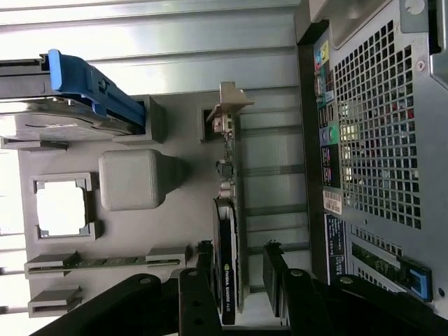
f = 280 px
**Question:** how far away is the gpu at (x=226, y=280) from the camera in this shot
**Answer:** 19.9 centimeters.

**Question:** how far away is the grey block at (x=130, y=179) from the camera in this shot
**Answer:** 13.1 centimeters.

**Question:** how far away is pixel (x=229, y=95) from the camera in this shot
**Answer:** 15.1 centimeters.

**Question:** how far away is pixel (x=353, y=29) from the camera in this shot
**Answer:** 19.1 centimeters.

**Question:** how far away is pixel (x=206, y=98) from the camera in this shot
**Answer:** 27.0 centimeters.

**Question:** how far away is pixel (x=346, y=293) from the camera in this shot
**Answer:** 9.3 centimeters.

